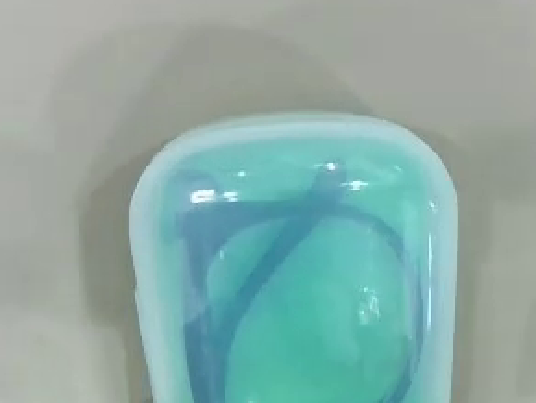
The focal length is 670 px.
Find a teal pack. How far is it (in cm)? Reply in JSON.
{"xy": [292, 233], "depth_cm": 12.8}
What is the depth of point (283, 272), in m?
0.130
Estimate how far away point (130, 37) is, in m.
0.128
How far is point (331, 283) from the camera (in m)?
0.131
